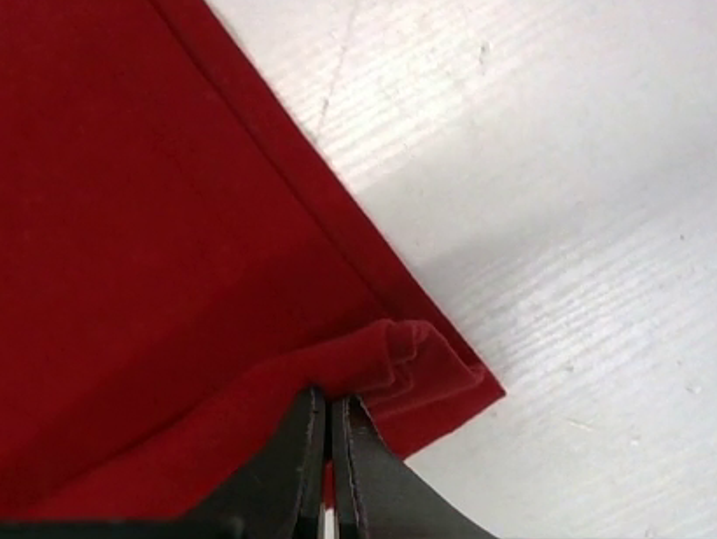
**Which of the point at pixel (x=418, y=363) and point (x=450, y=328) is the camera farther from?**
point (x=450, y=328)

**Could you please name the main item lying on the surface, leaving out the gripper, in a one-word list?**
Cloth

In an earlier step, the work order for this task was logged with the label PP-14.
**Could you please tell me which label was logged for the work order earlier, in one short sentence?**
The work order was logged with the label PP-14.

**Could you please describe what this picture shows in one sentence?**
A dark gripper is at a red cloth with a folded-over edge, which lies on a scuffed, whitish surface.

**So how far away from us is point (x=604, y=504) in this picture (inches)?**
8.8

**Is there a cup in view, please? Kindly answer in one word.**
No

